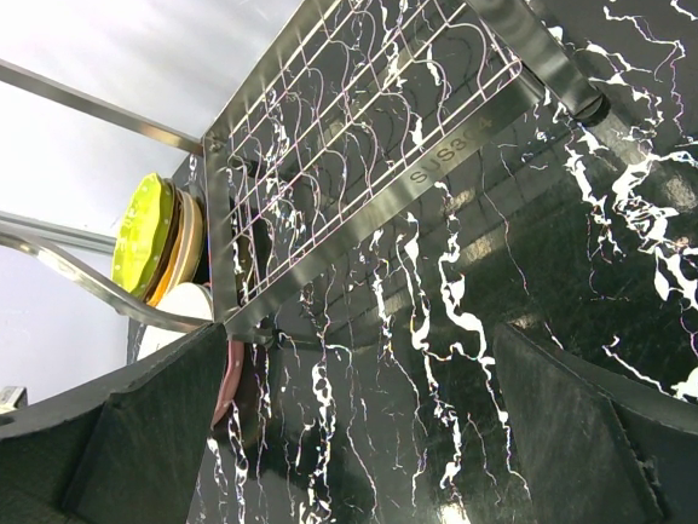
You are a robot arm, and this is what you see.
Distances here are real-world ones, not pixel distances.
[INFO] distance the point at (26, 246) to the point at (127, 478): 39.7 centimeters
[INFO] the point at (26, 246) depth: 40.7 centimeters
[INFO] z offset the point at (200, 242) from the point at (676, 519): 61.4 centimeters
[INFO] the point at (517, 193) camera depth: 34.0 centimeters
